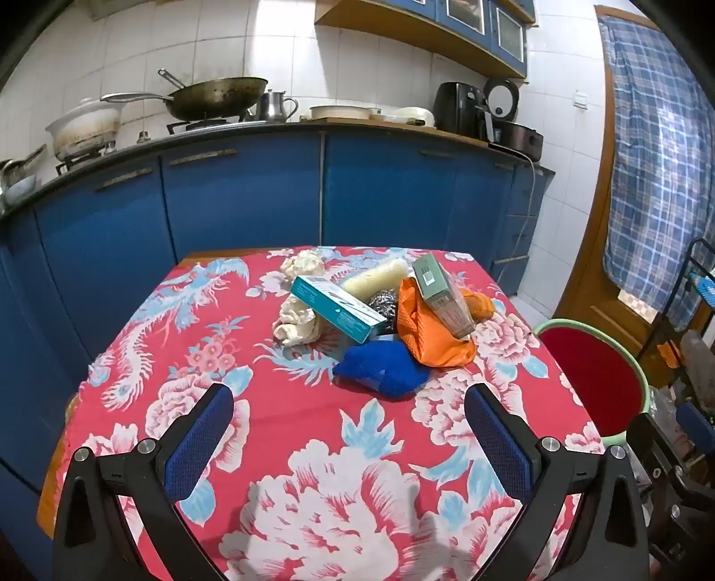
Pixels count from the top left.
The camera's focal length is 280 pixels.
Work out whether pixel (x=270, y=427) or pixel (x=583, y=292) is the more distant one.
pixel (x=583, y=292)

How far is pixel (x=475, y=167) beyond pixel (x=513, y=474) as seen from the camera in inches? Digits only.
29.9

What's the length of the vector from pixel (x=513, y=474) to pixel (x=334, y=539) in inches? Digits only.
5.5

Does pixel (x=334, y=539) fall at a range of less than 4 inches from the camera? (Y/N)
N

Range to pixel (x=178, y=163) in inches? Digits only.
17.7

